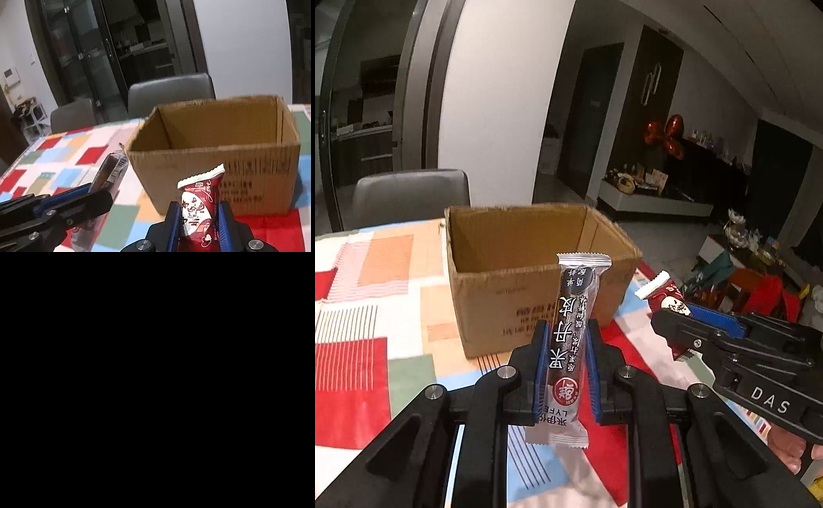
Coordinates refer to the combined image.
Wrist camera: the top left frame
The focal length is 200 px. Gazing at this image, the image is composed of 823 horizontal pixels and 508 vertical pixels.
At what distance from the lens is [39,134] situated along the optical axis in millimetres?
1998

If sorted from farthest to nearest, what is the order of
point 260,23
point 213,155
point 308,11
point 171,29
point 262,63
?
1. point 308,11
2. point 171,29
3. point 262,63
4. point 260,23
5. point 213,155

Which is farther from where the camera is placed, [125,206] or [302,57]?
[302,57]

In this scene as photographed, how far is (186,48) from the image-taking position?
141.2cm

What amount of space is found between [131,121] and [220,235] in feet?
2.299

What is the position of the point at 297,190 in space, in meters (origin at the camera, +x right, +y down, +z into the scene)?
(0.250, 0.112, 0.276)

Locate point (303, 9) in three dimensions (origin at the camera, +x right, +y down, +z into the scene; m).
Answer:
(2.259, -2.103, 2.235)

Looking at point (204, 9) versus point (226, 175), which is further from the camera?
point (204, 9)

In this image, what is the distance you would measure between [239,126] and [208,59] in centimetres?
106.2

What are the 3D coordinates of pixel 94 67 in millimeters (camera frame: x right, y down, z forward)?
(-579, -546, 1748)

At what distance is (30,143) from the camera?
2.095 metres

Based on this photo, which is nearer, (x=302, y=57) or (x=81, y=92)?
(x=81, y=92)

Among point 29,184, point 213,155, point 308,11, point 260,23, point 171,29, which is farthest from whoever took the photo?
point 308,11

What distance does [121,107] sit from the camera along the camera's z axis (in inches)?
74.70

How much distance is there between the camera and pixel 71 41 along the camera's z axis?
1.671 m

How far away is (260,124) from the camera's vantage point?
33.0cm

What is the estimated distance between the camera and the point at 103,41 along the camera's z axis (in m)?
1.551

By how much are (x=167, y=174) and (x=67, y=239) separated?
0.961 feet

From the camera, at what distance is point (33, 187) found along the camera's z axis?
1.993 ft

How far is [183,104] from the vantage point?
1.205 feet

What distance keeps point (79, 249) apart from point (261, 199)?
0.793 ft

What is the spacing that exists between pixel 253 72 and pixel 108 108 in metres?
1.353

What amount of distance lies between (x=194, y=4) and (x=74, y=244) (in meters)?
1.360
